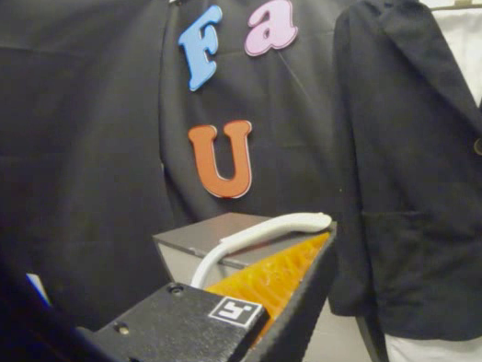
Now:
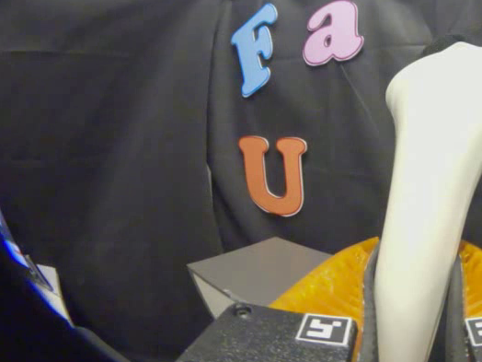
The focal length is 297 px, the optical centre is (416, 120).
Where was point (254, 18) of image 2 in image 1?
[200, 19]
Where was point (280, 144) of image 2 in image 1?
[227, 128]
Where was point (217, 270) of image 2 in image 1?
[180, 236]
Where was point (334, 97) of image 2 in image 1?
[274, 80]
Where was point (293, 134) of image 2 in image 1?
[239, 118]
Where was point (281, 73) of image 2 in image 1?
[226, 65]
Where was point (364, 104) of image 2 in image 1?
[301, 84]
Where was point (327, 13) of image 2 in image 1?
[266, 10]
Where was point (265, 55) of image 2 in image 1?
[211, 51]
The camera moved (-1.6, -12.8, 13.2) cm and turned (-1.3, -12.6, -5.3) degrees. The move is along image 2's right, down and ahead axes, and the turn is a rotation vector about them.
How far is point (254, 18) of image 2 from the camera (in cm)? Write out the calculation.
Match in image 1: (200, 19)
Lens distortion: too large to triangulate
Depth ≈ 88.2 cm
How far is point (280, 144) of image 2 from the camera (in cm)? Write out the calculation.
Match in image 1: (227, 128)
Lens distortion: too large to triangulate
Depth ≈ 85.6 cm
